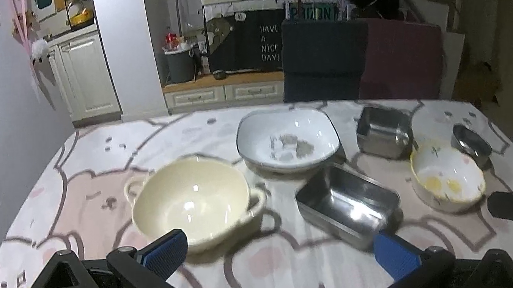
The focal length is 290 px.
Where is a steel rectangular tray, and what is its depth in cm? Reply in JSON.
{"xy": [348, 204], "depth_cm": 44.8}
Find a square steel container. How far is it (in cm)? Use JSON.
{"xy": [384, 132], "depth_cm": 60.3}
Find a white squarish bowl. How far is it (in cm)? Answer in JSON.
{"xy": [287, 141], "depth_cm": 58.2}
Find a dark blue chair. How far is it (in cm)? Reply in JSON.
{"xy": [321, 60], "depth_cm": 122.4}
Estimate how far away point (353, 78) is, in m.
1.285
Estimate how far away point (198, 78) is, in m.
2.174
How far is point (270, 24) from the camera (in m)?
1.930
